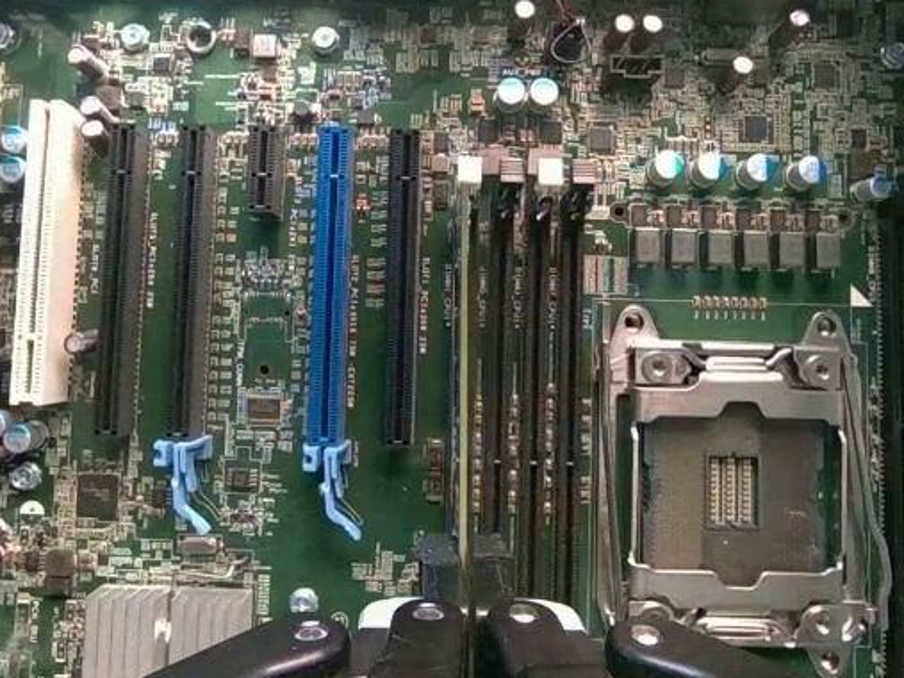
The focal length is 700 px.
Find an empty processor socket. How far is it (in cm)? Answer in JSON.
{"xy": [731, 475], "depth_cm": 19.9}
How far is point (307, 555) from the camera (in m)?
0.201
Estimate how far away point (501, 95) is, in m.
0.202
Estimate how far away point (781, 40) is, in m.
0.206
